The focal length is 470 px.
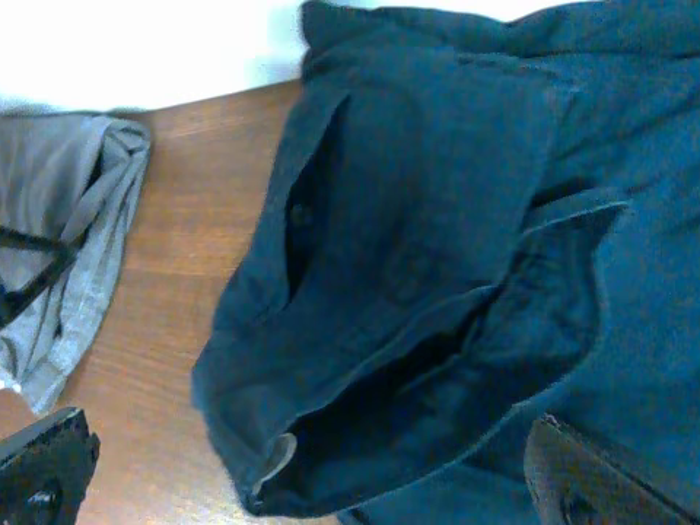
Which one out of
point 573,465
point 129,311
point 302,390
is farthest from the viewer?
point 129,311

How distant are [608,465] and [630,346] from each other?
173 millimetres

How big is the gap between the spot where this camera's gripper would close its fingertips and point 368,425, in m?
0.158

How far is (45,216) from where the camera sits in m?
0.375

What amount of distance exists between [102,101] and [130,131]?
5.8 cm

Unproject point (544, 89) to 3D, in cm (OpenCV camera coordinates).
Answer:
(7.5, -6.7, 19.0)

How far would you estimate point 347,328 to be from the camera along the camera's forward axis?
225mm

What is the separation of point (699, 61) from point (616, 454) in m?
0.233

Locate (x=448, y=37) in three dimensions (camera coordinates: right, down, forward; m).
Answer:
(0.052, -0.121, 0.258)

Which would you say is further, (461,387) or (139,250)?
(139,250)

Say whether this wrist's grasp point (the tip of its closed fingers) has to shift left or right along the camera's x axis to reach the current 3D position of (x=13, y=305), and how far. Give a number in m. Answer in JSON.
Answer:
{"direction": "left", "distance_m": 0.177}

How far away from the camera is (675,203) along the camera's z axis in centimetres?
22.7

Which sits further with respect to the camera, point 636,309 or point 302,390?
point 636,309

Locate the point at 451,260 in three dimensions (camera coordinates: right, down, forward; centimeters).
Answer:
(4.4, -0.1, 21.2)

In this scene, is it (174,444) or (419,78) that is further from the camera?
(174,444)

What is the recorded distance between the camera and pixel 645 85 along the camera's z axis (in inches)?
9.46

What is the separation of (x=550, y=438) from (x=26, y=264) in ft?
1.051

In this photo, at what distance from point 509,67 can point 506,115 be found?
0.075ft

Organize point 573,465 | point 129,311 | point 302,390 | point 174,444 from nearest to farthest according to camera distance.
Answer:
point 573,465 < point 302,390 < point 174,444 < point 129,311

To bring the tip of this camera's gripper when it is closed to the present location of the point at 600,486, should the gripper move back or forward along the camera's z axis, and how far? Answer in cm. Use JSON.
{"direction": "back", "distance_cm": 1.8}

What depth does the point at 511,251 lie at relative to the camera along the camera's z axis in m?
0.200

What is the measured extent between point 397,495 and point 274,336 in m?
0.105

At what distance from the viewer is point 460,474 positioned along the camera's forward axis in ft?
0.782

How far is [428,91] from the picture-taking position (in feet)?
0.701

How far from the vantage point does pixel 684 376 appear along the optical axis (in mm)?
213

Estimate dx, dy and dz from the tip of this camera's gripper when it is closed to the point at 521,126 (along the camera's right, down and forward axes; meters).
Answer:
(0.076, -0.089, 0.100)

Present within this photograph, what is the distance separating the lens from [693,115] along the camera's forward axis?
23.0cm
